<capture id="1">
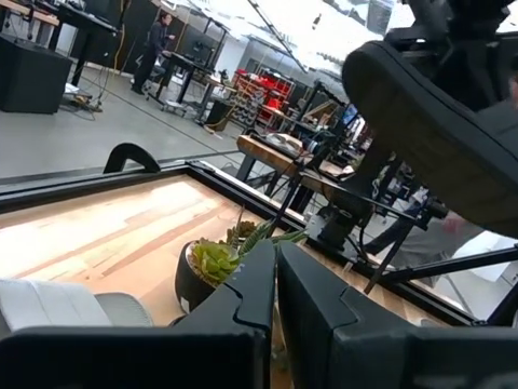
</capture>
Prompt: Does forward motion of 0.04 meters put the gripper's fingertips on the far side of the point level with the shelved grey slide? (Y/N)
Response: N

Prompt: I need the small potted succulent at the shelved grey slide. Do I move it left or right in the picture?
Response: left

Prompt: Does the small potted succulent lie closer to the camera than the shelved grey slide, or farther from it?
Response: farther

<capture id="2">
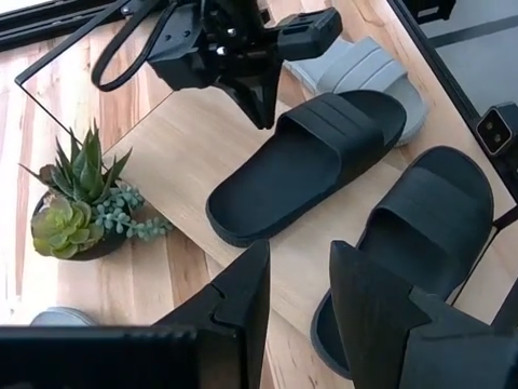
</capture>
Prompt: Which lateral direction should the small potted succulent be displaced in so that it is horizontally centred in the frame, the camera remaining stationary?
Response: right

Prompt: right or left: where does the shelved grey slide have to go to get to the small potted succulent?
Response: left

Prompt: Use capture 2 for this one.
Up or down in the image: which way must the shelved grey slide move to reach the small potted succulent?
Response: down

